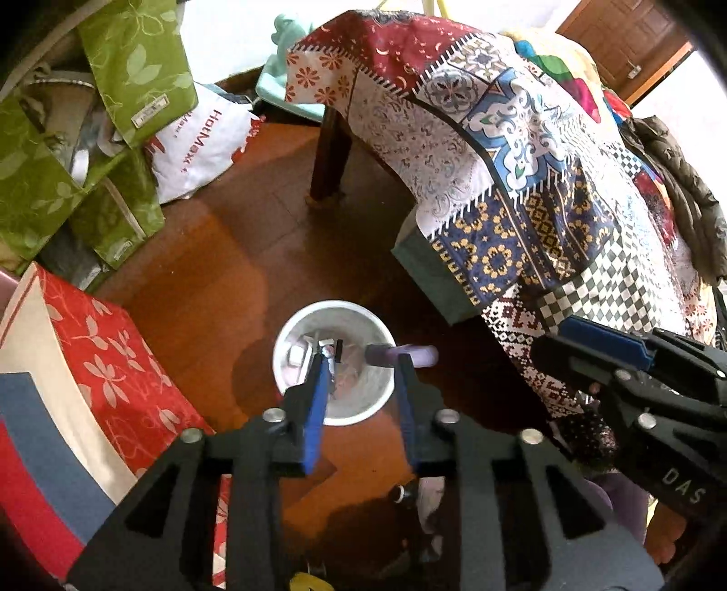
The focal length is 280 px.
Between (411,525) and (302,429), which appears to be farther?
(411,525)

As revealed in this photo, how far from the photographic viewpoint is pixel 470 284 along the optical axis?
32.2 cm

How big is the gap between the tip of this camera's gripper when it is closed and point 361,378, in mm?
431

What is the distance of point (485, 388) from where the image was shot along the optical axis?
653 mm

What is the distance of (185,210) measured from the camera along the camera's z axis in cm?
58.3

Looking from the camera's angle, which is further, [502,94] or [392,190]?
[392,190]

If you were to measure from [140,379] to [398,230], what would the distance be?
0.673m

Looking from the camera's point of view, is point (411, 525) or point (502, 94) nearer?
point (502, 94)

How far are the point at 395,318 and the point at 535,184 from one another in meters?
0.448

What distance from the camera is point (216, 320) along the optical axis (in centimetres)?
54.3

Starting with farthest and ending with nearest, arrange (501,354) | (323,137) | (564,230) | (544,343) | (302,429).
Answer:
(501,354) > (323,137) > (564,230) > (544,343) > (302,429)

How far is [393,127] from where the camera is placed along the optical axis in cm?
31.3

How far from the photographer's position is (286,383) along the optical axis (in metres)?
0.380

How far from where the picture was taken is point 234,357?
0.535m

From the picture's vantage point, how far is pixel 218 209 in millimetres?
608

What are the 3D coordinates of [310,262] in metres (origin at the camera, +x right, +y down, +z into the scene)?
(-0.124, -0.069, 0.632)

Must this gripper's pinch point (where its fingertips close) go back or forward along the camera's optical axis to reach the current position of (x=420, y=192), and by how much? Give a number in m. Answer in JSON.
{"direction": "forward", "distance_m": 0.186}

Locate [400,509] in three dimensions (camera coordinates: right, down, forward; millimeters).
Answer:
(87, 521, 518)

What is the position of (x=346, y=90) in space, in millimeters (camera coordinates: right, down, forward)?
(-26, -295, 327)

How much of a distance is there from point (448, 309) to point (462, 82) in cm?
51.0

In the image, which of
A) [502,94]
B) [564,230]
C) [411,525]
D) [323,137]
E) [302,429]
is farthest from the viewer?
[411,525]

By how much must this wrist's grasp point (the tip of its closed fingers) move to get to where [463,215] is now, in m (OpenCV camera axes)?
(0.106, -0.117, 0.146)

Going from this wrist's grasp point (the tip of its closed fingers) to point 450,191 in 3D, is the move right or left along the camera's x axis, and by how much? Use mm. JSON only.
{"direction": "right", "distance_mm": 88}

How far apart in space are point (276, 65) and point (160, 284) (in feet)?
2.243

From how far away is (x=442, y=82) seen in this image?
23.7cm

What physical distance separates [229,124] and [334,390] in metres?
0.665

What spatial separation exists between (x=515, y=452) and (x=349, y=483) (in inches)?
23.49
